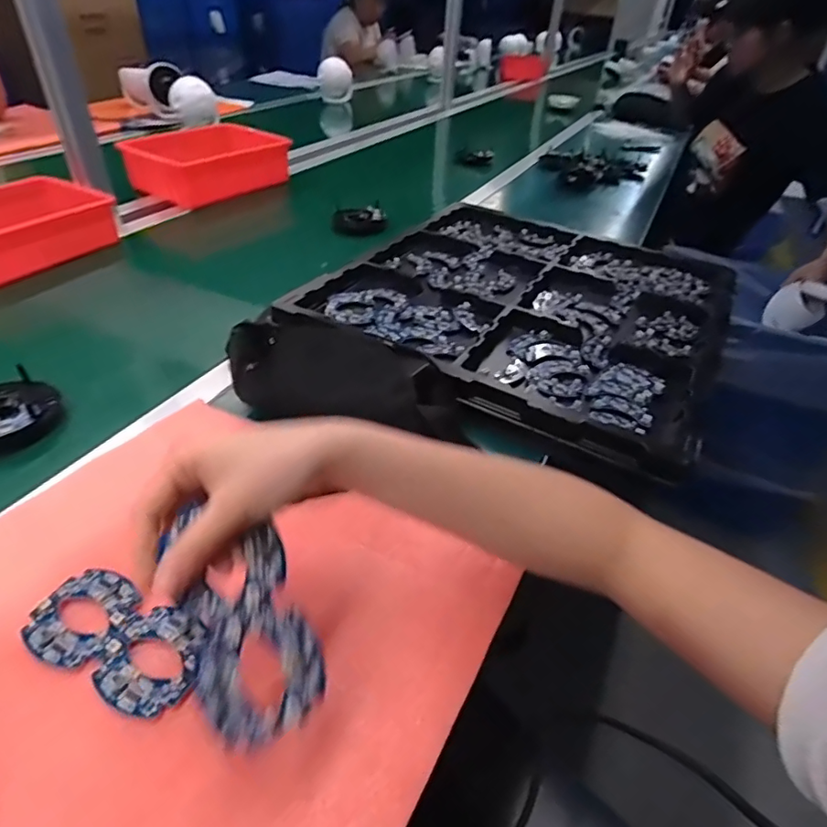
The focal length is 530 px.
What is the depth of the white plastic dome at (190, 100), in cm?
140.1
